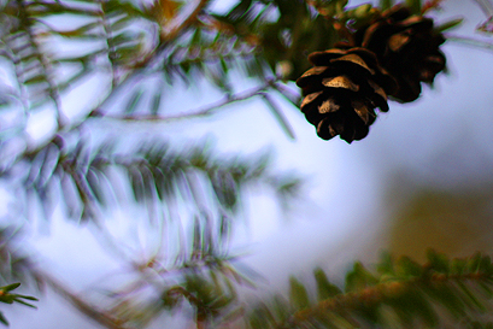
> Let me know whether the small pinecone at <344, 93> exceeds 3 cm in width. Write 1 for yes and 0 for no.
0
